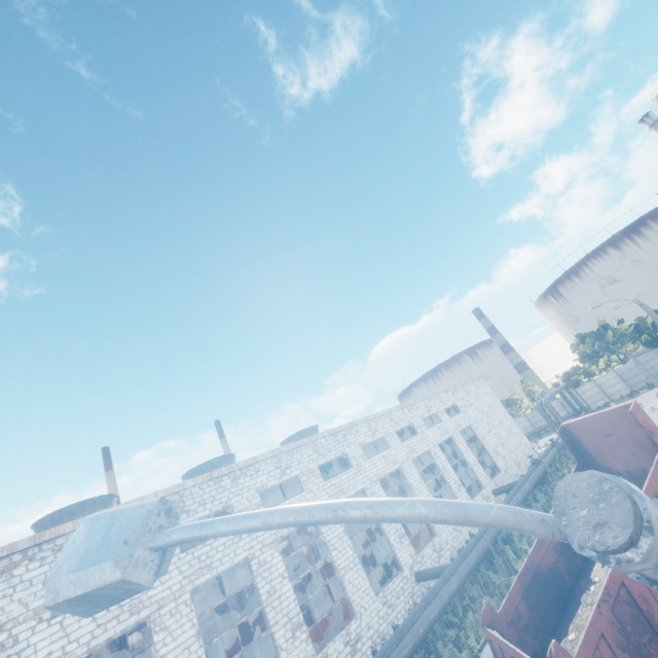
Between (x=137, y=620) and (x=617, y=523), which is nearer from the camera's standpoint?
(x=617, y=523)

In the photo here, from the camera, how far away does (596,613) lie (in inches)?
268

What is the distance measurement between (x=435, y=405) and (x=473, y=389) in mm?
9928

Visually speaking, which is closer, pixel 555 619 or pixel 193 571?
pixel 555 619

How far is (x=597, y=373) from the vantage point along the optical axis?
5459 centimetres

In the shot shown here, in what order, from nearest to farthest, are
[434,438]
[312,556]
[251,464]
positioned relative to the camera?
1. [251,464]
2. [434,438]
3. [312,556]

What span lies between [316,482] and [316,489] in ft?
1.41

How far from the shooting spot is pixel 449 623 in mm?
15492

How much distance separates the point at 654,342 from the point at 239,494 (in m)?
63.0

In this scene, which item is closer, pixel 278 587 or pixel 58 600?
pixel 58 600

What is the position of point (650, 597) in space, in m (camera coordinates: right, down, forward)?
(6.80, 5.69, 6.96)

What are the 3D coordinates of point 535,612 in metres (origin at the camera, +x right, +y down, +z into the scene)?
(5.74, 7.89, 9.16)

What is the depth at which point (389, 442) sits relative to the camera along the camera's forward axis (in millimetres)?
26719

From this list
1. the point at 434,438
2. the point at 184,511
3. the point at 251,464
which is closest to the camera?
the point at 184,511

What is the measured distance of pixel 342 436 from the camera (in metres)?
24.4

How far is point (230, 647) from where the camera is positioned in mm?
24297

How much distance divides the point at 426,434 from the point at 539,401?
20785 millimetres

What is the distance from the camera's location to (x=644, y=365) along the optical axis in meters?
45.6

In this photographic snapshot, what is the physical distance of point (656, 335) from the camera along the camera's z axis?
160ft

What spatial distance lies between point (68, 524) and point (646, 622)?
1831cm

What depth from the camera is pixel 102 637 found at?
12.1 metres

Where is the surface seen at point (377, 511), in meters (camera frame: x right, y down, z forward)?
(0.17, 0.63, 1.13)

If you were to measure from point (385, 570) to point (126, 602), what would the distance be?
17.6m
